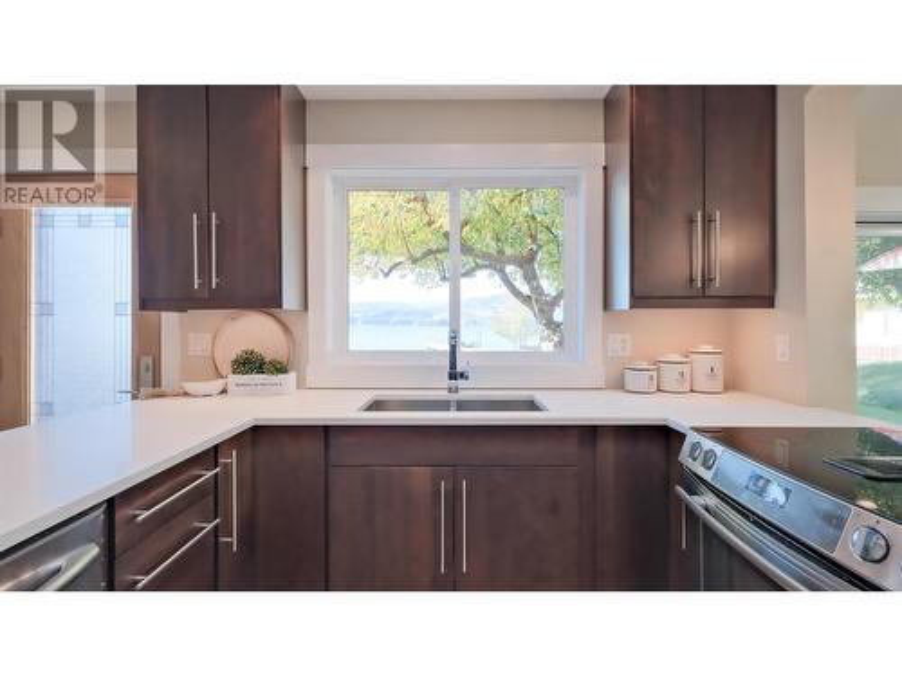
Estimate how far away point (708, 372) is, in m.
2.316
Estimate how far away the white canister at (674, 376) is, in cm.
233.6
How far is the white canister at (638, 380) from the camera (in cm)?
233.4
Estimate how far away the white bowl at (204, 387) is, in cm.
228.7
